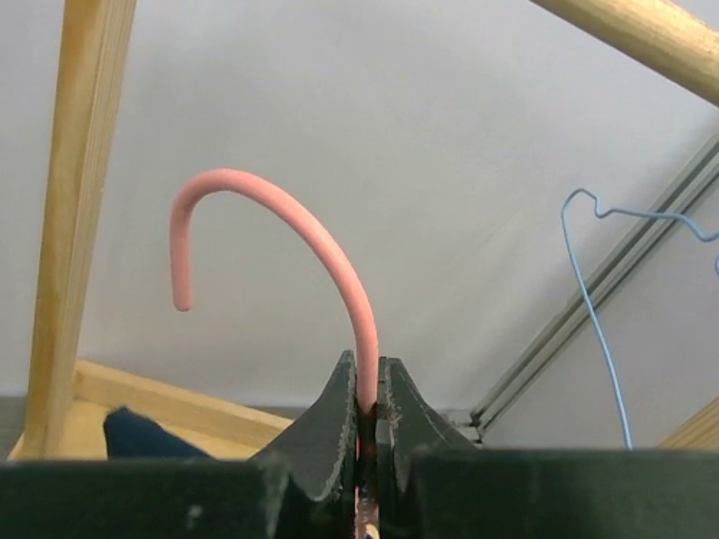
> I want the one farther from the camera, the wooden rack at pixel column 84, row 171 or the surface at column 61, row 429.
The surface at column 61, row 429.
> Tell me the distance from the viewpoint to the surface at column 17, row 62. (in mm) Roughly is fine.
398 mm.
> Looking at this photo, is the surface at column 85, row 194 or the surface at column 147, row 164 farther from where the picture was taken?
The surface at column 147, row 164.
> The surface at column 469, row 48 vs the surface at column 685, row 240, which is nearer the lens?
The surface at column 469, row 48.
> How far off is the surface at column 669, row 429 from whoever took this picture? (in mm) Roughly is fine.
612 mm.
